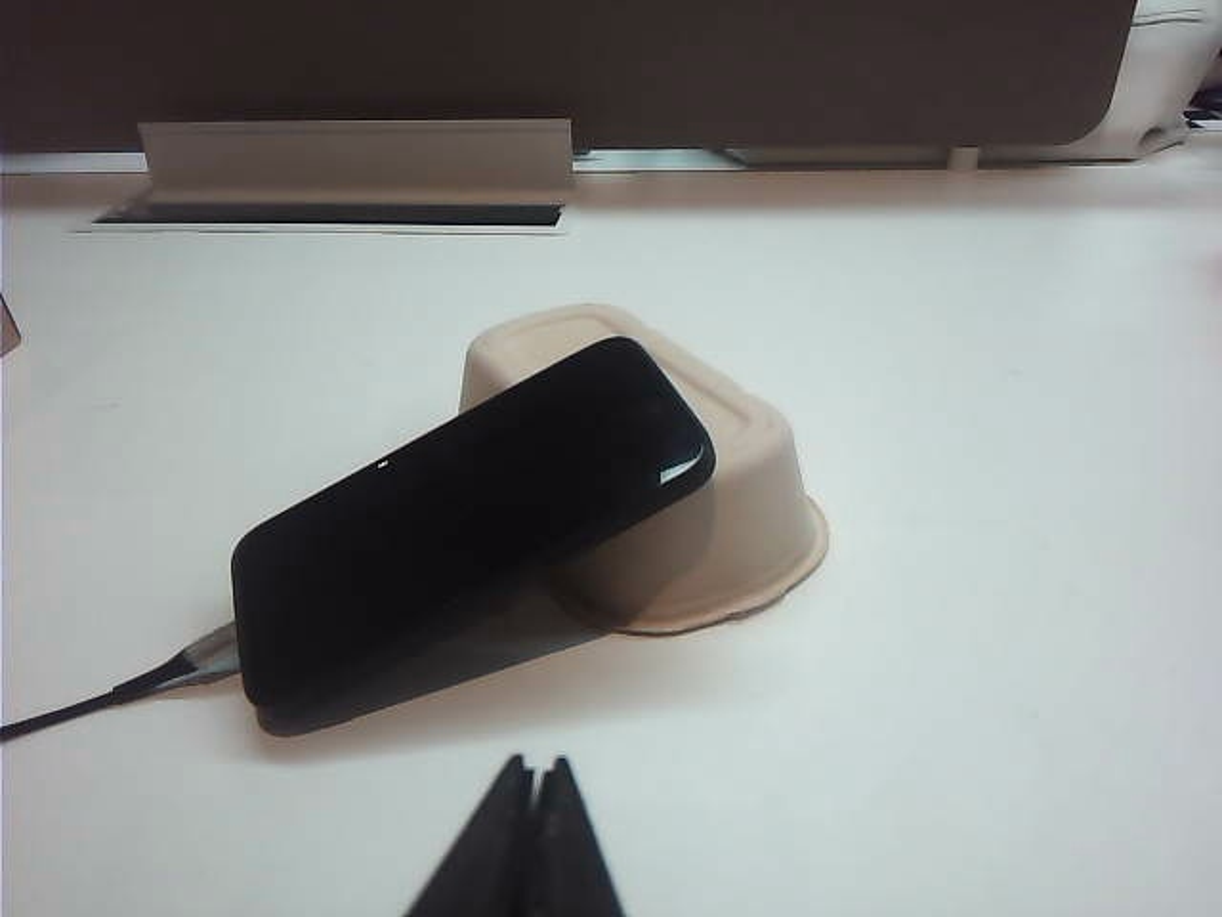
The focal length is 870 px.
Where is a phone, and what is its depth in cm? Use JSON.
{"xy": [375, 572], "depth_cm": 27.6}
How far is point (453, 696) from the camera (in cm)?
27.9
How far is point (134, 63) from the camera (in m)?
0.720
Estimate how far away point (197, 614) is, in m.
0.314
